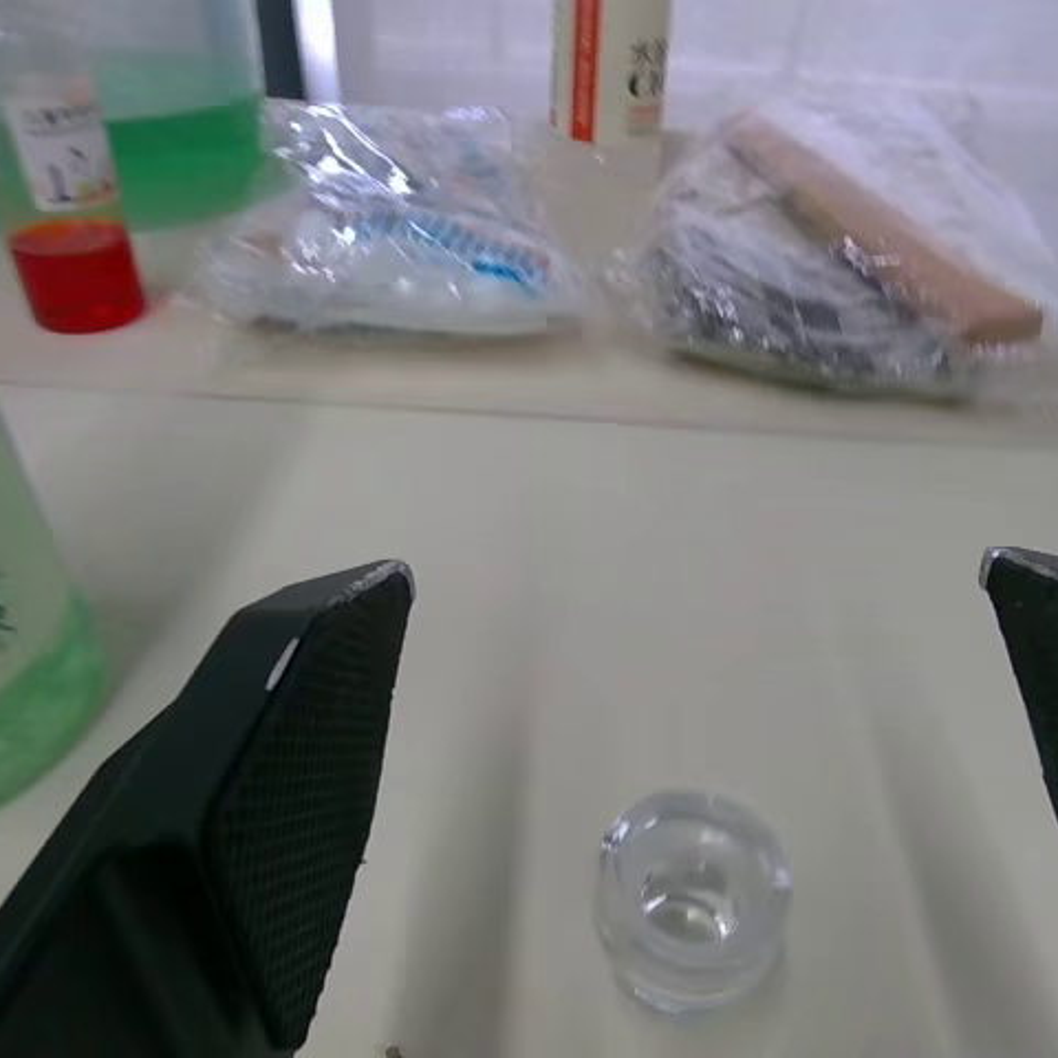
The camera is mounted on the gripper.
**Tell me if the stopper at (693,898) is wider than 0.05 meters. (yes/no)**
No.

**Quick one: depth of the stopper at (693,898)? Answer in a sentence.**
In camera coordinates, the stopper at (693,898) has a depth of 0.147 meters.

